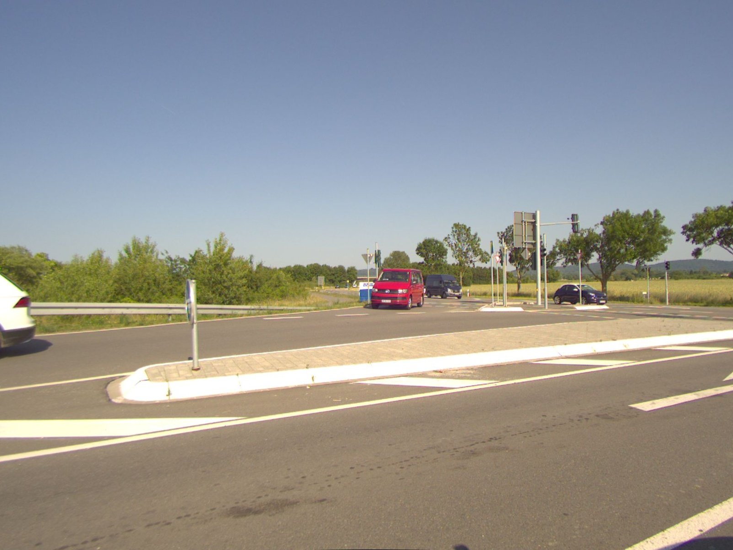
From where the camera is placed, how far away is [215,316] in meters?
14.8

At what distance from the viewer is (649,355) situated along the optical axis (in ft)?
27.0

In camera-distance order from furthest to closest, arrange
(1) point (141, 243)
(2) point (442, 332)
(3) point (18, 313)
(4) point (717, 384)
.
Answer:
(1) point (141, 243)
(2) point (442, 332)
(3) point (18, 313)
(4) point (717, 384)

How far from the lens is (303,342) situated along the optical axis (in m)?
9.31

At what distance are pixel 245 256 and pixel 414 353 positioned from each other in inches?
1603

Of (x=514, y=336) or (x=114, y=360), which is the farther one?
(x=514, y=336)

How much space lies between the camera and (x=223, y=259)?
33.9 meters

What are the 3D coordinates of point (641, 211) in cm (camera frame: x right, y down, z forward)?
(2975, -661, 4824)

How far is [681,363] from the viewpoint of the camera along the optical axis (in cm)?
749

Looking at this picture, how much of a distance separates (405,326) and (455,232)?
66.3 m

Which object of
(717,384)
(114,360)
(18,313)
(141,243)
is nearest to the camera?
(717,384)

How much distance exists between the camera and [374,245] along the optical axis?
29.9 m

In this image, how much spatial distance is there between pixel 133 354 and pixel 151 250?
31990 mm

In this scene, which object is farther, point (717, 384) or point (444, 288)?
point (444, 288)

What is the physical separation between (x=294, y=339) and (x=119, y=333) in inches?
166

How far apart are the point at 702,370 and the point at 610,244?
44.7 m

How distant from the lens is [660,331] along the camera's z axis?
34.1 feet

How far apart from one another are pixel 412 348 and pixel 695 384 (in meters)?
4.19

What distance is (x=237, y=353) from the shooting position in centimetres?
729

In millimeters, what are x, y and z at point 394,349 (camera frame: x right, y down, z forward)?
(490, 1223, 7755)

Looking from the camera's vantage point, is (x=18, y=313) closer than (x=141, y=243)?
Yes

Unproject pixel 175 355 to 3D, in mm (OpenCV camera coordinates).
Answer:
(-3239, 1322, 7729)

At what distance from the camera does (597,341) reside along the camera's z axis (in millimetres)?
9274
